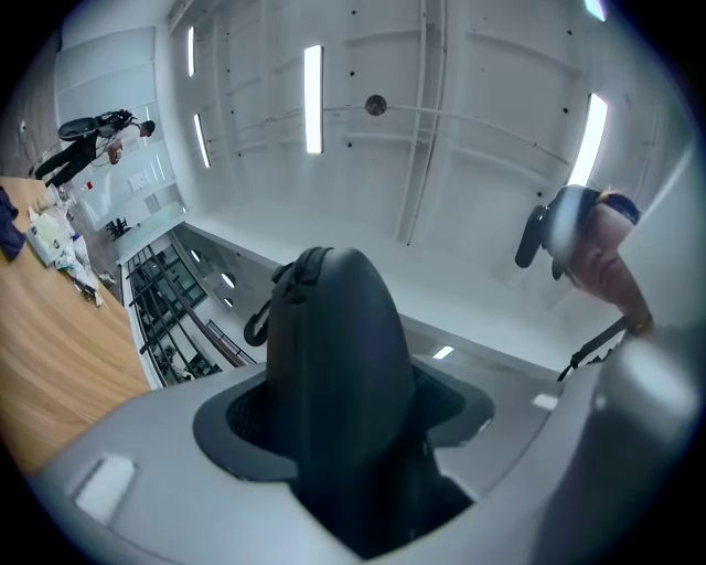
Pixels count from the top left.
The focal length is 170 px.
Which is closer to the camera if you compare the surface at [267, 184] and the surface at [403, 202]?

The surface at [403, 202]

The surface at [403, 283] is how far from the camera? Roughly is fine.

About 1.9 m

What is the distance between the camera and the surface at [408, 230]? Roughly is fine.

About 2.4 m

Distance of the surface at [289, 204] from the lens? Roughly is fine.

About 3.5 m

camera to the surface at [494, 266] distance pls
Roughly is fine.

About 2.1 m

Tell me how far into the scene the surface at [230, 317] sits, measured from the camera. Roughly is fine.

About 7.5 m

